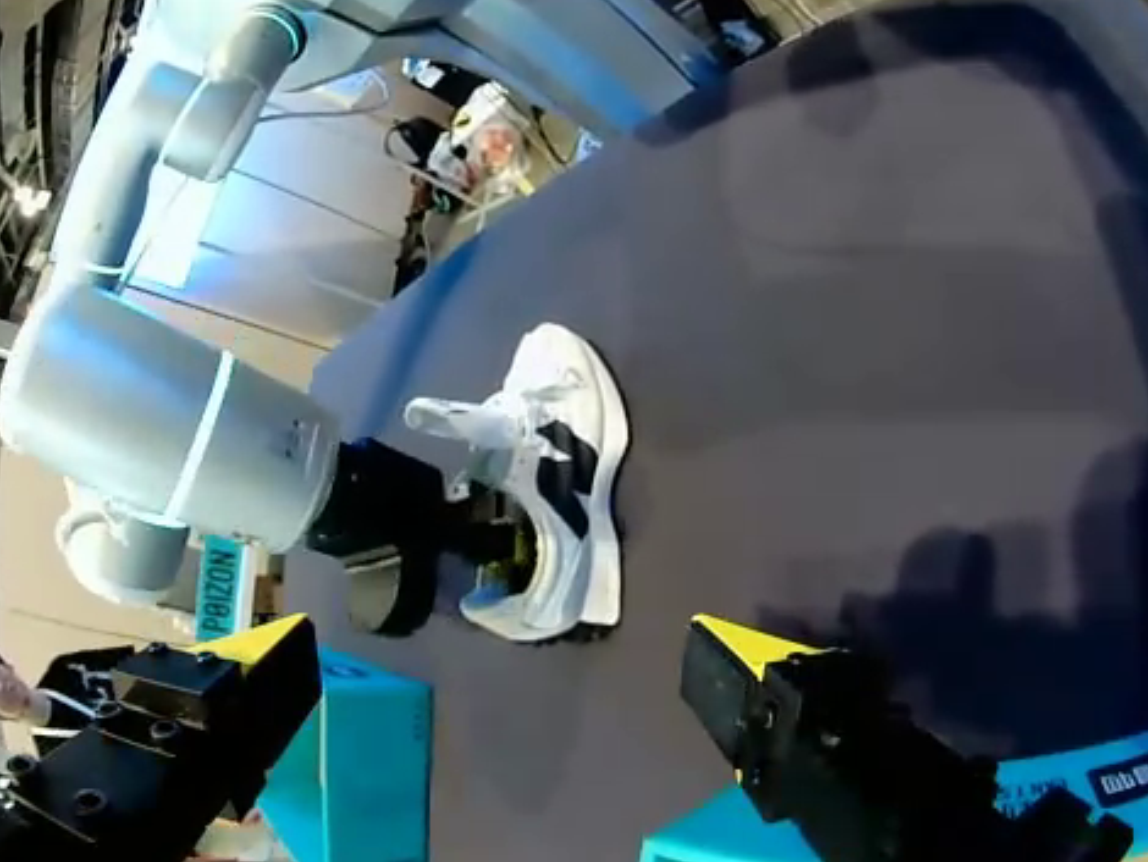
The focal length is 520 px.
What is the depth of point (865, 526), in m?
0.268
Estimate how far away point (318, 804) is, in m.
0.666
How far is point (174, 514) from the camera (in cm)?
22.5
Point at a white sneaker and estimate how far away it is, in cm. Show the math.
Position in the image: (553, 423)
Endpoints: (505, 379), (577, 623)
Apparent size = sqrt((577 - 505)**2 + (623 - 379)**2) = 254 px
True size ~ 20.8 cm
Distance = focal length * true size / apparent size = 520 * 20.8 / 254 = 42.6 cm
